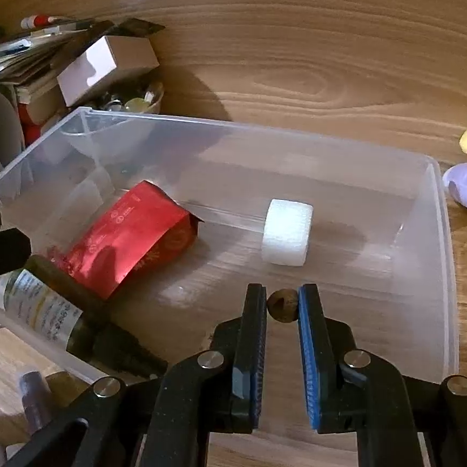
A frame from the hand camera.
Question: The white foam roll, length end to end?
Answer: 3.8 centimetres

Question: How much jaw opening does the white foam roll require?
Answer: 2.6 centimetres

Question: What is the distance between the camera and the white foam roll?
Answer: 18.6 centimetres

